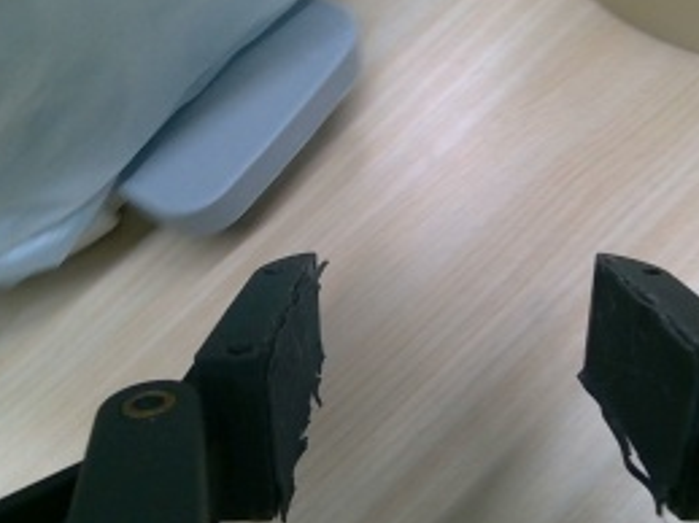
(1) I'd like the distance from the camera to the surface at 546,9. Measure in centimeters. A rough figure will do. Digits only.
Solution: 18
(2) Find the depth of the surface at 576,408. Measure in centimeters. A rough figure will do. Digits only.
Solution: 13
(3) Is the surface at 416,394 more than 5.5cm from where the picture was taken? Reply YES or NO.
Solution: YES
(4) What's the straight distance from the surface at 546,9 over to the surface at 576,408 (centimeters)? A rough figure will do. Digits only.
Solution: 12
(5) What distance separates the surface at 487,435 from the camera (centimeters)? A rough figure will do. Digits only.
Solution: 13
